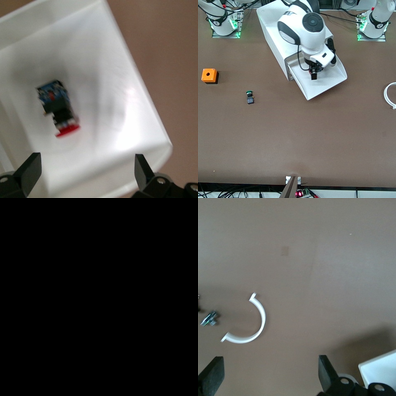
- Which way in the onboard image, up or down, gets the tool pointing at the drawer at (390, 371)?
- Down.
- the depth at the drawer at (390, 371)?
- Around 0.416 metres.
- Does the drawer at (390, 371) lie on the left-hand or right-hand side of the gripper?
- Right.
